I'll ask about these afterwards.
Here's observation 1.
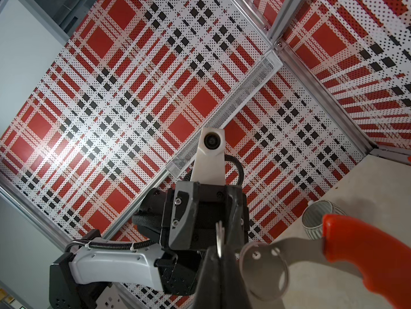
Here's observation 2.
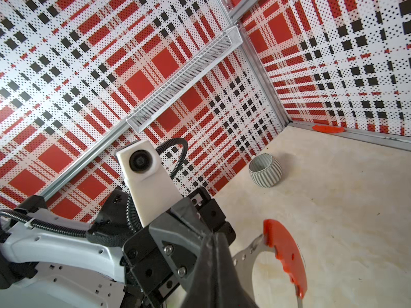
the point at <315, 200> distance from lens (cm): 43.3
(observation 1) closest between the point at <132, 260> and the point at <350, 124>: point at <132, 260>
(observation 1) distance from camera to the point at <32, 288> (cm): 90.1
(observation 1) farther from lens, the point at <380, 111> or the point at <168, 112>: point at <168, 112>
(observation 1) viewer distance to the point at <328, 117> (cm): 62.5
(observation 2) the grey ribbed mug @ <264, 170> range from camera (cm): 51.9
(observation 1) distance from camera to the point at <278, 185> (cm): 68.5
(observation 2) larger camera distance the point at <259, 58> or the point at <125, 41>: point at <259, 58>
